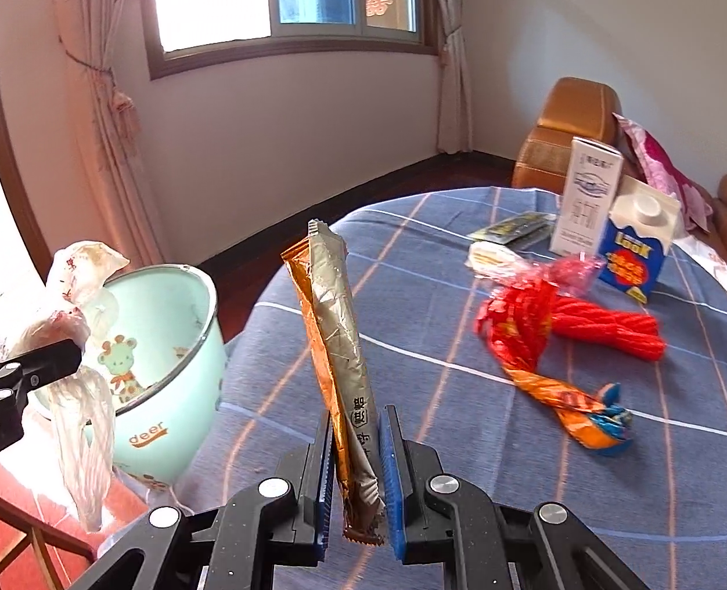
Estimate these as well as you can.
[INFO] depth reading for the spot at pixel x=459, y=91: 84 inches
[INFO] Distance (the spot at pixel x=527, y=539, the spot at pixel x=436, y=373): 7 inches
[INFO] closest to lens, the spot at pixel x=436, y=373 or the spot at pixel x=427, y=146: the spot at pixel x=436, y=373
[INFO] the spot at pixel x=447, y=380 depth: 9 inches
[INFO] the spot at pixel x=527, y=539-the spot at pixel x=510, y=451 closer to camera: the spot at pixel x=527, y=539
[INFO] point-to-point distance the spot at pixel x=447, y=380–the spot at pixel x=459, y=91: 98 inches
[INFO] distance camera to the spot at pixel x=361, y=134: 70 inches
